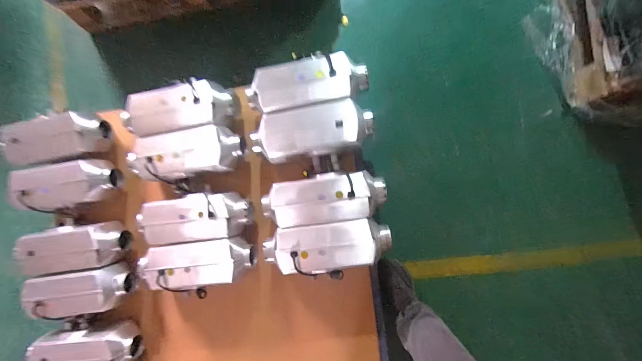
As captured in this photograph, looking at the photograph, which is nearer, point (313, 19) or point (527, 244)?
point (527, 244)

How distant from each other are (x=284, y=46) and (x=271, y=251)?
923 mm

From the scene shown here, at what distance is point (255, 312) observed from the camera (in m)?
1.074

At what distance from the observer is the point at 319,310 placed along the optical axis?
3.229 feet

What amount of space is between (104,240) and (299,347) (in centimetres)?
76.3

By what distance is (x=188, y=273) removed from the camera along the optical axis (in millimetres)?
916

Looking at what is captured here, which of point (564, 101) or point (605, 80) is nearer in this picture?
point (605, 80)

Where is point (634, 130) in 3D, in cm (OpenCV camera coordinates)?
(96.5, -15.3, 91.7)

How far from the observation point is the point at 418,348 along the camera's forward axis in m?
0.823

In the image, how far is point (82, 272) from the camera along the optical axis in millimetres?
987

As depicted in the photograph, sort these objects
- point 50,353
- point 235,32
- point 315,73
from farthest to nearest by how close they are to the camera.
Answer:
point 235,32, point 50,353, point 315,73

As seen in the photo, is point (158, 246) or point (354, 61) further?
point (354, 61)

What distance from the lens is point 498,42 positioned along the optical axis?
115.6 cm

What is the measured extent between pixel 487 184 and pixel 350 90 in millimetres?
717

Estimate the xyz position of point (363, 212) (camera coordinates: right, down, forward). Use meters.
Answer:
(0.124, 0.095, 0.863)

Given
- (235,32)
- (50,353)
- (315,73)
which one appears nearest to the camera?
(315,73)

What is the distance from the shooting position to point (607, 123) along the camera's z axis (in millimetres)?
983

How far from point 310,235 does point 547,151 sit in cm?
95.1

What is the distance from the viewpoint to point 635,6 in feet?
2.746

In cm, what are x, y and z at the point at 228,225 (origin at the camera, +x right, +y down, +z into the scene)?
(-29.1, 14.1, 91.4)

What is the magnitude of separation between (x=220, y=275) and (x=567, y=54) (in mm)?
1410

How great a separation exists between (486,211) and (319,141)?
0.758 metres

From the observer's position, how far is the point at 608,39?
94.3 centimetres
